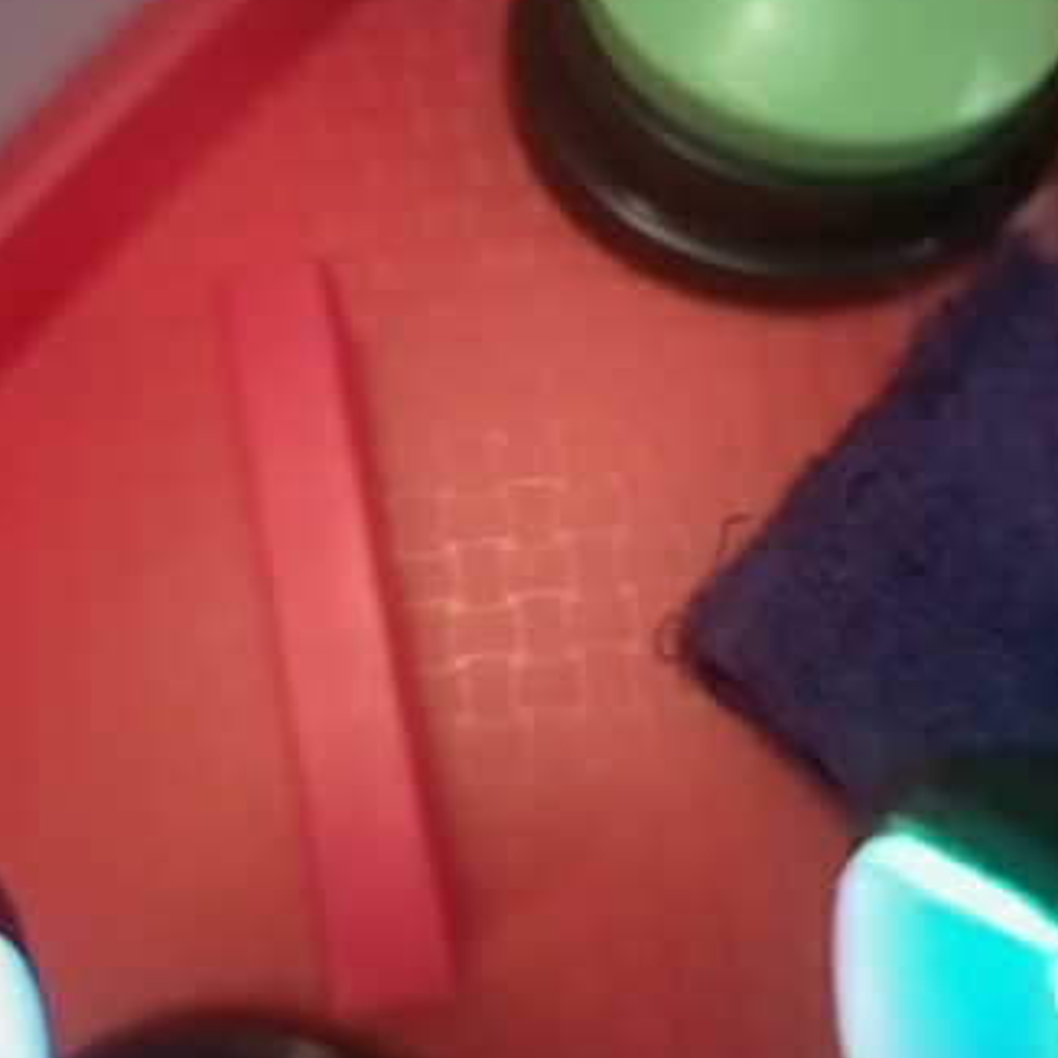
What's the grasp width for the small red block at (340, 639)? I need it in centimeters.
Approximately 1.4 centimeters.

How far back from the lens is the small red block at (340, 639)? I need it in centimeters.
Estimated at 13.0 centimeters.

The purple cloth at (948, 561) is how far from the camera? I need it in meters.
0.139 meters.

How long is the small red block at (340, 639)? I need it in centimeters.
around 9.1 centimeters

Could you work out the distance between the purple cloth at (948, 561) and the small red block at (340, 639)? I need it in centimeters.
Estimated: 8.0 centimeters.

